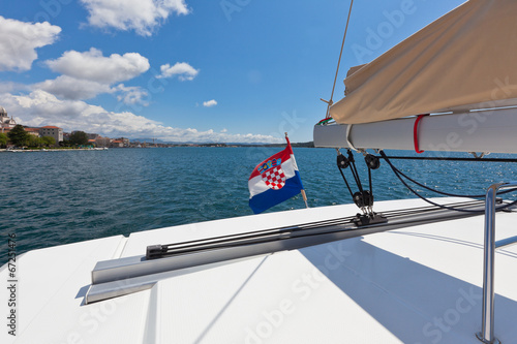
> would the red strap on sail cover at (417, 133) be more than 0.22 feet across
No.
